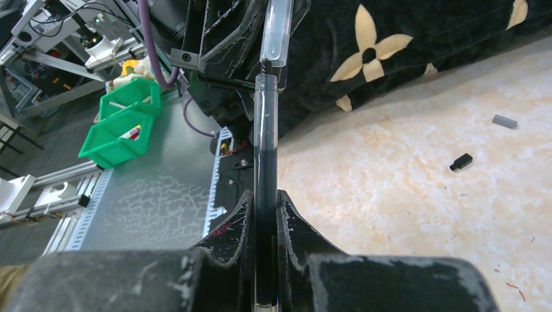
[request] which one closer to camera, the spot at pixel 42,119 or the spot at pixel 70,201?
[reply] The spot at pixel 70,201
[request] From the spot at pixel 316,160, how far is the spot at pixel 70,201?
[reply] 65.5 cm
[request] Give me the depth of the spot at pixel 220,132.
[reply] 70.5 cm
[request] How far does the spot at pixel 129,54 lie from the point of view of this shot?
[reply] 126.7 cm
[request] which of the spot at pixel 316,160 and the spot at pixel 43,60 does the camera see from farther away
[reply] The spot at pixel 43,60
